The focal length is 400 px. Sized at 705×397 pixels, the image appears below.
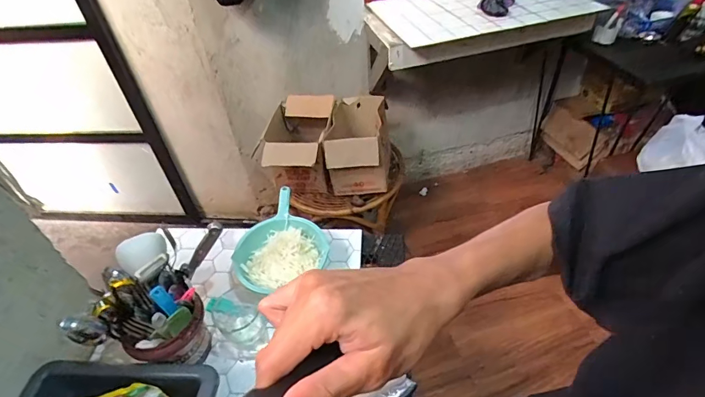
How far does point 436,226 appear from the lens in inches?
80.75

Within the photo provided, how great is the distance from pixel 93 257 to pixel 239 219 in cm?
70.5

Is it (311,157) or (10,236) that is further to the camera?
(311,157)

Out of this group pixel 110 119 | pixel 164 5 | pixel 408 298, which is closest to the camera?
pixel 408 298

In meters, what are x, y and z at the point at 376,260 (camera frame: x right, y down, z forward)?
(0.056, 0.140, 0.902)

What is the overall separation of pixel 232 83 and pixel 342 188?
590 mm

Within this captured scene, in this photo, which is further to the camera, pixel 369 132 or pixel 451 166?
pixel 451 166

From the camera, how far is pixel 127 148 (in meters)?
1.733

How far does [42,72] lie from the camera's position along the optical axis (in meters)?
1.452

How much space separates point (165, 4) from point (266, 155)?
57.7 centimetres

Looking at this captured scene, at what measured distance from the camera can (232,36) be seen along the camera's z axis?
1378 millimetres

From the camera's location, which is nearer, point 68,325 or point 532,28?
point 68,325

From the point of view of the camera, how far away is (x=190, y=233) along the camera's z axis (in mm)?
935

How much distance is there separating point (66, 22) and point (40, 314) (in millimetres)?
1118

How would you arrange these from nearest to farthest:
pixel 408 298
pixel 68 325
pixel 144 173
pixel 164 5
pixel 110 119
pixel 408 298 → pixel 68 325 → pixel 164 5 → pixel 110 119 → pixel 144 173

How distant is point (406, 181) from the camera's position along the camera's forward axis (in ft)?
7.030

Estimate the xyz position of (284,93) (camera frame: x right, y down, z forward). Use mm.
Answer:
(-279, -428, 1623)

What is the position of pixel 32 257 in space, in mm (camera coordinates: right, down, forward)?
(-513, 95, 637)

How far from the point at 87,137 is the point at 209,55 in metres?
0.730

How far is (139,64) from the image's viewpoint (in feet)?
4.767

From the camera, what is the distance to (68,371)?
2.058 feet

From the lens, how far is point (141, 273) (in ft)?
1.974

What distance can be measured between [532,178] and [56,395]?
217.5cm
